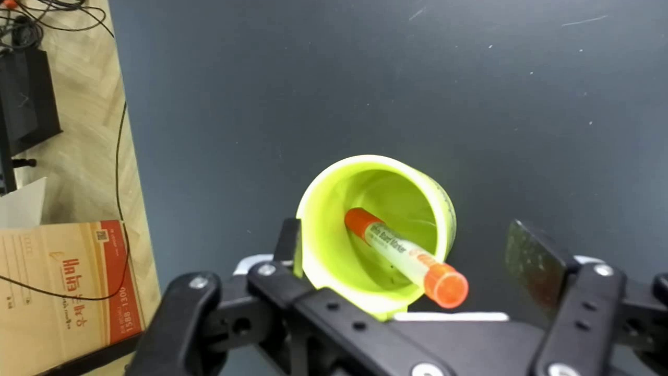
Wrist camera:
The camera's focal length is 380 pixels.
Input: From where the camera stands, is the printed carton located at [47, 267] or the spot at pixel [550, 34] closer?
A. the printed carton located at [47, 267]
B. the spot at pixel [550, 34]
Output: B. the spot at pixel [550, 34]
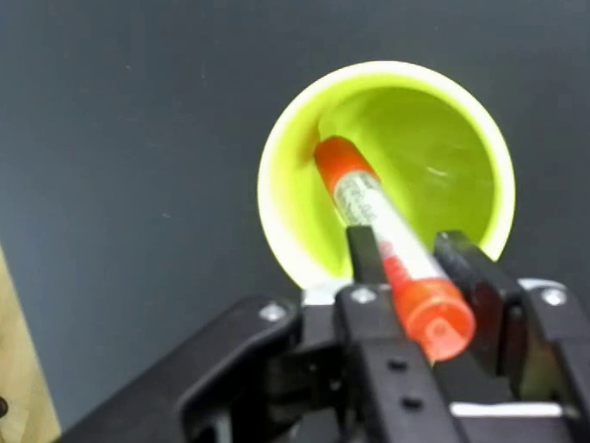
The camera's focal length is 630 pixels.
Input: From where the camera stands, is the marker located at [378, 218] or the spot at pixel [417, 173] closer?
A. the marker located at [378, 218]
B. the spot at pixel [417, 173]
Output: A. the marker located at [378, 218]
